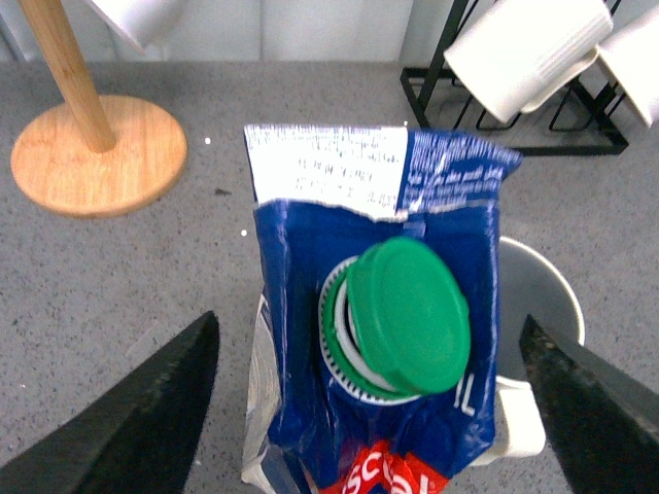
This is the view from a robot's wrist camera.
Query: please estimate depth for the point at (142, 133)
Reply in plain English.
Result: Approximately 343 millimetres.
Query: I need to know which is nearer the camera, the point at (179, 279) or the point at (383, 290). Reply in plain English.
Result: The point at (383, 290) is nearer.
Query: distance from camera to the point at (151, 260)? Reply in plain English.
Result: The point at (151, 260) sits about 292 millimetres away.
Query: What depth does the camera see the point at (483, 392) at? Reply in plain English.
Result: Around 85 millimetres.
Query: Tell me how far into the scene the point at (522, 178) sits, measured from the camera. Reply in plain English.
Result: I'd estimate 398 millimetres.
Query: In this picture, how far from the camera is the point at (642, 348)? Reply in plain English.
Result: About 311 millimetres from the camera.
